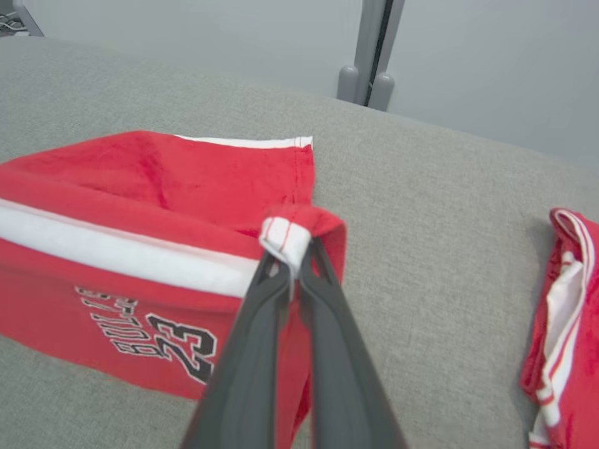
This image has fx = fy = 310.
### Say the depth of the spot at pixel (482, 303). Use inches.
8.7 in from the camera.

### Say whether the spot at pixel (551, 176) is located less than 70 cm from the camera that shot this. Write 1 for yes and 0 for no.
1

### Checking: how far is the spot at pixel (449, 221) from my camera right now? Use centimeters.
It's roughly 26.0 cm from the lens.

